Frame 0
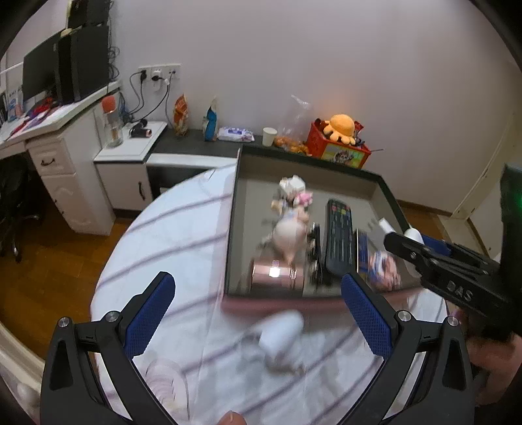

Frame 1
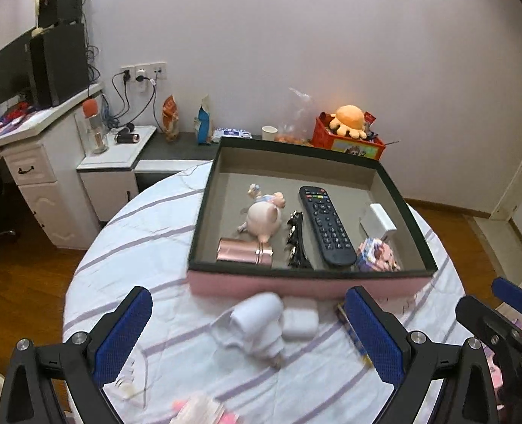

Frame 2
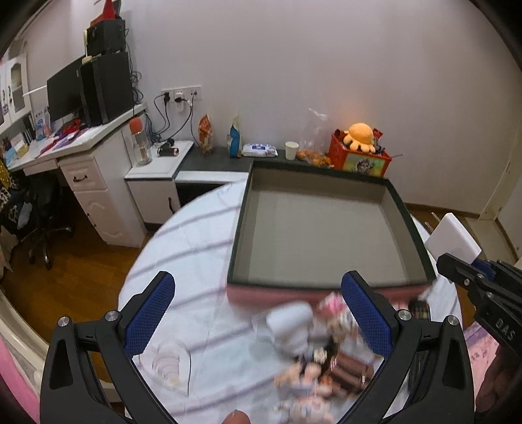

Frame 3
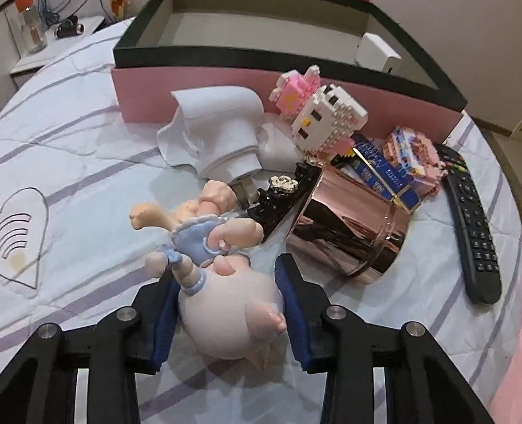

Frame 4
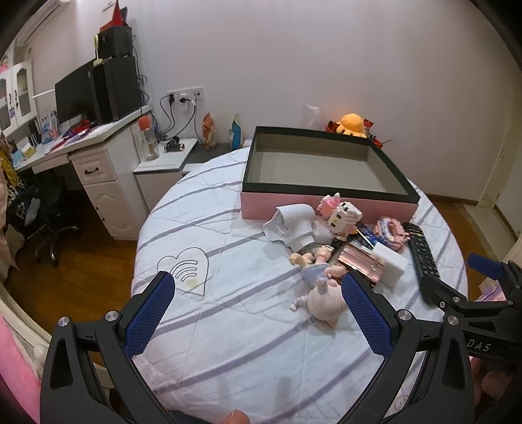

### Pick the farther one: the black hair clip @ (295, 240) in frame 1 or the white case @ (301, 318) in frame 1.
The black hair clip is deeper.

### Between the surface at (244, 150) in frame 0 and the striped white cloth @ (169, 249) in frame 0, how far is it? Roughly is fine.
The distance is about 19 cm.

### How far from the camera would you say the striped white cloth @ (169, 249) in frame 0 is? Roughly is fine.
Approximately 23 cm.

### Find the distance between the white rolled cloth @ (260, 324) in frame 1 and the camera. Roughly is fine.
It's roughly 17 cm from the lens.

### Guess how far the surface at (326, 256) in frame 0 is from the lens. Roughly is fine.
About 24 cm.

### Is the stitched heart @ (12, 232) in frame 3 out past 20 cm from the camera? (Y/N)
N

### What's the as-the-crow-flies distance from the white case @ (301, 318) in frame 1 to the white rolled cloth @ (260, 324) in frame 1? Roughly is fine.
roughly 5 cm

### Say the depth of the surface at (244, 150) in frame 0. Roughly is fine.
The depth is 31 cm.

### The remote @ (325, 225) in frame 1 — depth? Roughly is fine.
Close to 29 cm.

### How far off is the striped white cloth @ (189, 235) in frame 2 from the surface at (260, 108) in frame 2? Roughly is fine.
They're about 95 cm apart.

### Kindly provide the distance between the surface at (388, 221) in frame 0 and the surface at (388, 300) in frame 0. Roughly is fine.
They're about 16 cm apart.

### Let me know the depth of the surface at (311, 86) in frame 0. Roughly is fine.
90 cm or so.

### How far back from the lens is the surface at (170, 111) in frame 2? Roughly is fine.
The surface at (170, 111) in frame 2 sits about 100 cm away.

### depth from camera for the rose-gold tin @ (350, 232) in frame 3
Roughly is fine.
I'd estimate 12 cm.

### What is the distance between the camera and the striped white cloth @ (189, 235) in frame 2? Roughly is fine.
It's about 29 cm away.

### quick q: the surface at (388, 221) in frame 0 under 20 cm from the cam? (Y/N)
N

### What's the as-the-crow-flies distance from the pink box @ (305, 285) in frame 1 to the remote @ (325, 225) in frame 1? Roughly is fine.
Just about 11 cm.

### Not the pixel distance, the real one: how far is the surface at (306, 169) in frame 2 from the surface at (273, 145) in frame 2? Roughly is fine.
It comes to 87 cm.

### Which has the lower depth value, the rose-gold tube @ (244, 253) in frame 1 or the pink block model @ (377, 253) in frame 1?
The rose-gold tube sits closer.

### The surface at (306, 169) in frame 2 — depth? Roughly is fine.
I'd say 35 cm.

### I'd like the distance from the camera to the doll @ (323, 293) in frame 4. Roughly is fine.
It's about 17 cm away.

